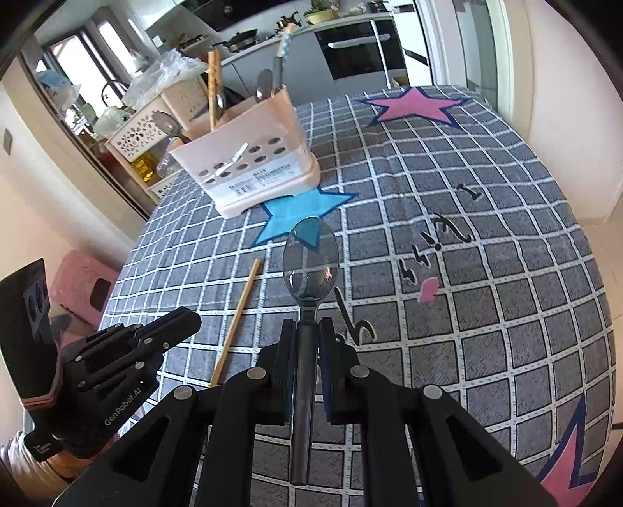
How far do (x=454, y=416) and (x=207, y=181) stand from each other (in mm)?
324

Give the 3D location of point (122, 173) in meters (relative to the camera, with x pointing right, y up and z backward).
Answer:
(-0.821, 0.419, -0.785)

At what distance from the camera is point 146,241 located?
42.3 centimetres

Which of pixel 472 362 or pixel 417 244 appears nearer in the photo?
pixel 472 362

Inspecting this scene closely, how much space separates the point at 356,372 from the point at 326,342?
0.078ft

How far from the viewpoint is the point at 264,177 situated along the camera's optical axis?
28.0 cm

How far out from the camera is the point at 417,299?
178 millimetres

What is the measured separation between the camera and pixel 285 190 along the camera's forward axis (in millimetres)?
295

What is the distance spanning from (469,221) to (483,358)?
0.131m

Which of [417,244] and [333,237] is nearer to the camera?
[333,237]

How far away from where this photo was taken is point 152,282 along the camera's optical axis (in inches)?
12.92

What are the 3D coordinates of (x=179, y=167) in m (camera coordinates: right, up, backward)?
(-0.456, 0.361, -0.735)

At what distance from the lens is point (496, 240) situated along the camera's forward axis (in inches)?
6.74

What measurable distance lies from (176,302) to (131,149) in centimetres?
77.3

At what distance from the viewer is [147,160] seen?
879mm

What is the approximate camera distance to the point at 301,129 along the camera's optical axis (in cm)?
25.3

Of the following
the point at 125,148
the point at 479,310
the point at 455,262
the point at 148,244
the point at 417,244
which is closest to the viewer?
the point at 479,310
